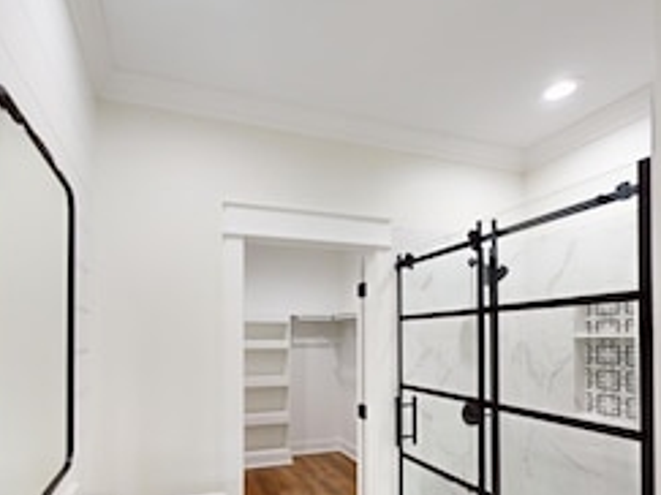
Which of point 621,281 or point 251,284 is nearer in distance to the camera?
point 621,281

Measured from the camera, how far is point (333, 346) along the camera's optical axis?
17.5ft

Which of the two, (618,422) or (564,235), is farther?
(564,235)

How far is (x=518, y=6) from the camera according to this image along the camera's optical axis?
1.90 metres

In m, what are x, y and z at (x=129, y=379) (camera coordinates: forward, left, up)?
(1.92, 0.89, -0.59)

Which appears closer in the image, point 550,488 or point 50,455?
point 50,455

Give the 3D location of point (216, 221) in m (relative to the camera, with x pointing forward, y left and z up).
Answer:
(2.20, 0.55, 0.08)

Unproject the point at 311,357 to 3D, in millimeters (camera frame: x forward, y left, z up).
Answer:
(5268, 285, -1315)

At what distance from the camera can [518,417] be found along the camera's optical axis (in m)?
1.88

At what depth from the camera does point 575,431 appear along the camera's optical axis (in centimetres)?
165

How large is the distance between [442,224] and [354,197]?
1.75 feet

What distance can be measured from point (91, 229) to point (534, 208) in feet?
7.41

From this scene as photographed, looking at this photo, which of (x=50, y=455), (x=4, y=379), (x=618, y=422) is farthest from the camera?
(x=618, y=422)

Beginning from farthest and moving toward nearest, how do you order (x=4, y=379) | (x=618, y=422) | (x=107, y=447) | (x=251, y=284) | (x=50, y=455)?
1. (x=251, y=284)
2. (x=107, y=447)
3. (x=618, y=422)
4. (x=50, y=455)
5. (x=4, y=379)

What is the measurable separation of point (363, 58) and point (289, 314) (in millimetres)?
3143

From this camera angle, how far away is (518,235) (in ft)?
6.62

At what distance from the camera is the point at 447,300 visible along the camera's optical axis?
91.3 inches

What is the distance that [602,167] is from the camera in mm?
2617

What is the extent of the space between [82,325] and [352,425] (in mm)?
4037

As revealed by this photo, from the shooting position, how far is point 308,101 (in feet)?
7.84

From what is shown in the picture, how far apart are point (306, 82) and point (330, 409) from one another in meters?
3.89

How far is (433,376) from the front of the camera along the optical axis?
2321 millimetres

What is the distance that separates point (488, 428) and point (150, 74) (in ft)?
6.74
